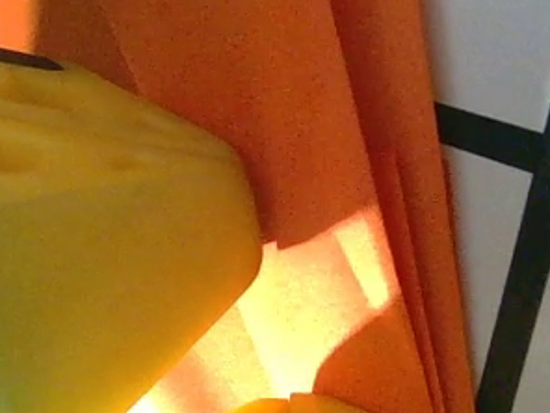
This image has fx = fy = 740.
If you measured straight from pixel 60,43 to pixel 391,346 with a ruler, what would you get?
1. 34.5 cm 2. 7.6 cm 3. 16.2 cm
2.
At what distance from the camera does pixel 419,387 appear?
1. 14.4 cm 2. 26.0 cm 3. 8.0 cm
3.
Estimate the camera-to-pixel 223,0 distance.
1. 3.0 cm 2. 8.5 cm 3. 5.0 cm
2.
